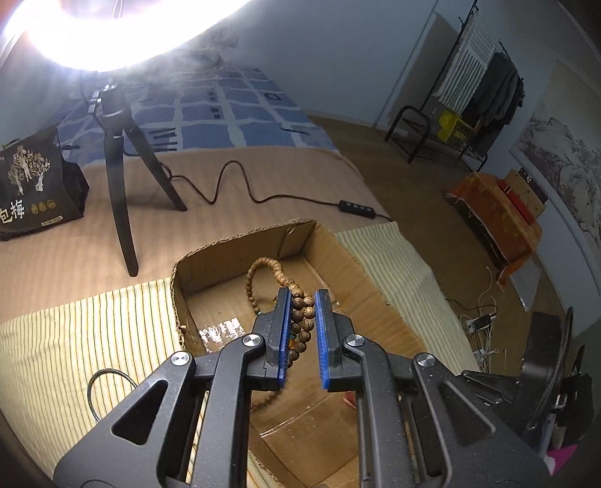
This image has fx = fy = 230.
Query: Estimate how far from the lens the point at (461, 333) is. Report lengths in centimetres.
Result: 29.9 cm from the camera.
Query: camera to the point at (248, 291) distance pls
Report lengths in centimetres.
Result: The depth is 21.8 cm.
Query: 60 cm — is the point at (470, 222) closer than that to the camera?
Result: nope
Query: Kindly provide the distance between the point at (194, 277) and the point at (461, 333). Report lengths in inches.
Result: Looks like 16.0 in.
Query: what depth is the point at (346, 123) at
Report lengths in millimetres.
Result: The camera is 1696 mm from the point at (346, 123).
